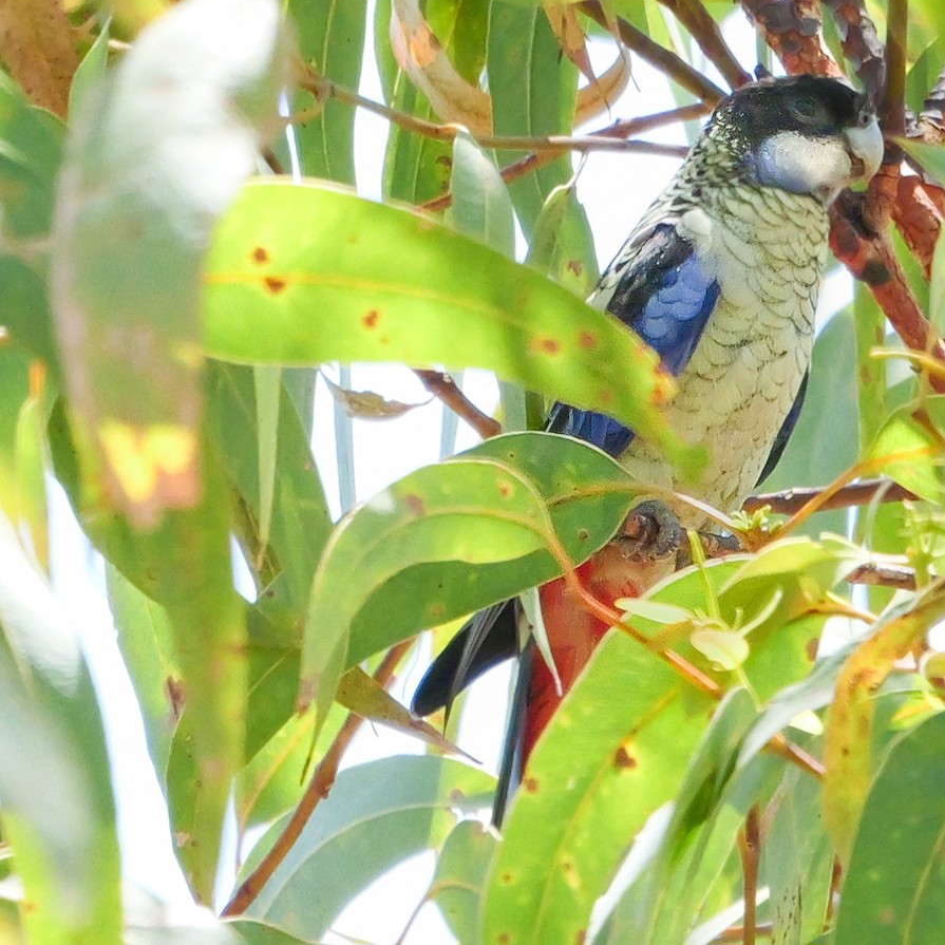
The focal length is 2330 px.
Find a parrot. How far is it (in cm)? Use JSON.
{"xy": [715, 348], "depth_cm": 74.4}
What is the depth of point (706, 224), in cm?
77.6
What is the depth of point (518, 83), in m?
0.635
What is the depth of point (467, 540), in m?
0.481
